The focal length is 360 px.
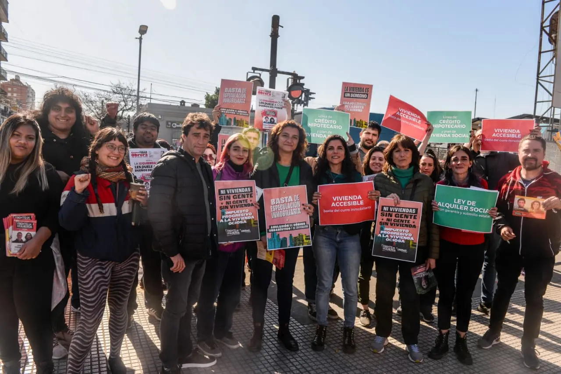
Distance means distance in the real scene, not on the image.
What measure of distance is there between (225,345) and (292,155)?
78.5 inches

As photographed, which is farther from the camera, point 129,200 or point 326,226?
point 326,226

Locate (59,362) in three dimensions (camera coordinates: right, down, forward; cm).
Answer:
(-191, 152, 312)

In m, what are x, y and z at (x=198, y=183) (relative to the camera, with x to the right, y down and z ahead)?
(-0.66, -0.03, 2.92)

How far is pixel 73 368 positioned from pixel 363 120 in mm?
5322

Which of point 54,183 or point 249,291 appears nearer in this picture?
point 54,183

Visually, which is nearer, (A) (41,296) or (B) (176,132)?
(A) (41,296)

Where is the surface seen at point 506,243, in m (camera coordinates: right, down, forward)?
(2.30, 0.57, 3.68)

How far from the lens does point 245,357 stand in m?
3.37

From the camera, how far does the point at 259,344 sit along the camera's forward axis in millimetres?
3486

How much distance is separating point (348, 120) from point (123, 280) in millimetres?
3977

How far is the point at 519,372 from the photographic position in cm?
338

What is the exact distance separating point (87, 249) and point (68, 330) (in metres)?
1.43

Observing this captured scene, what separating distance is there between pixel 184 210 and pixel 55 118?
66.9 inches

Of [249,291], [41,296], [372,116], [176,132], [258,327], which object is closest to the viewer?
[41,296]

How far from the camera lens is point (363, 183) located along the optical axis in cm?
360

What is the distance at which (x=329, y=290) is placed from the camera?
3.65m

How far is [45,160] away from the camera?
3303 mm

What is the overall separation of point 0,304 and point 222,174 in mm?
1953

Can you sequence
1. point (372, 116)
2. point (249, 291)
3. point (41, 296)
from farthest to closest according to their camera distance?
point (372, 116) → point (249, 291) → point (41, 296)

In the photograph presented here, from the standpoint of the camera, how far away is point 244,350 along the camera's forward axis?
3.49 meters

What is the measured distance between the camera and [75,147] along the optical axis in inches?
138

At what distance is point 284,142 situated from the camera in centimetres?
352
